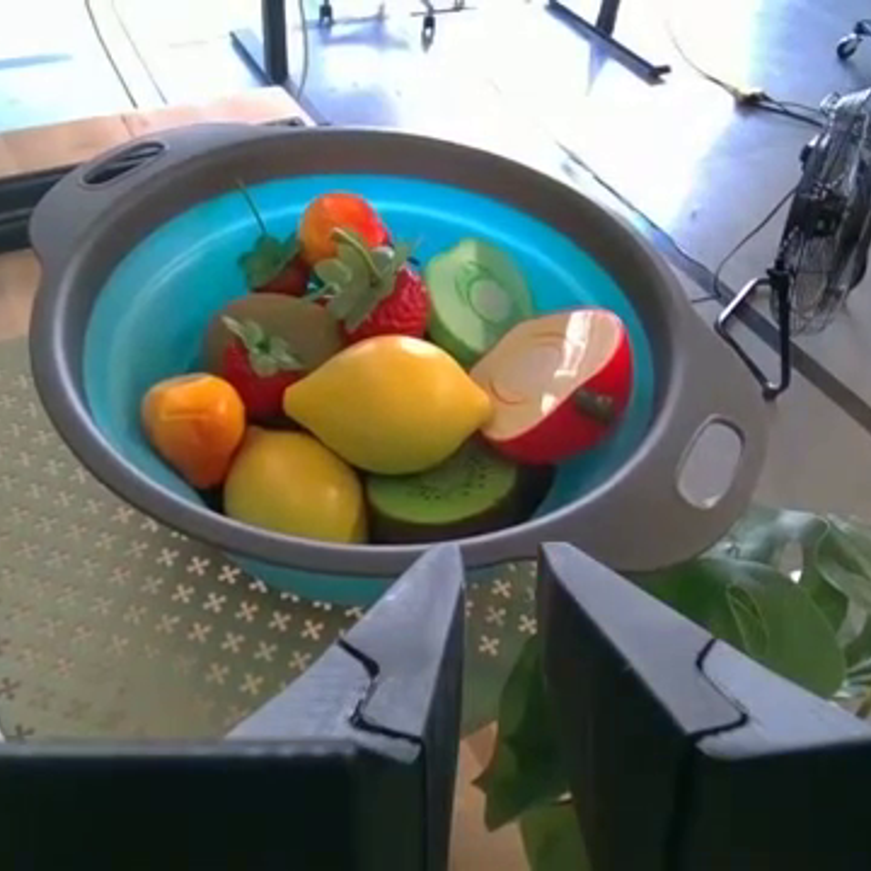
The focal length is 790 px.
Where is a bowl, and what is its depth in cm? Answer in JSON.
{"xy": [143, 228], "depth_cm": 26.5}
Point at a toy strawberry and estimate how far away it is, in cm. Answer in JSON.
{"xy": [376, 289], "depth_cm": 25.1}
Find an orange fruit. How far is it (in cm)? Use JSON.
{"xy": [192, 407], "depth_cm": 23.0}
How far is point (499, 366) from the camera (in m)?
0.264
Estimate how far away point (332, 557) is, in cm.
17.8
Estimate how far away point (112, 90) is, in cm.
249.1
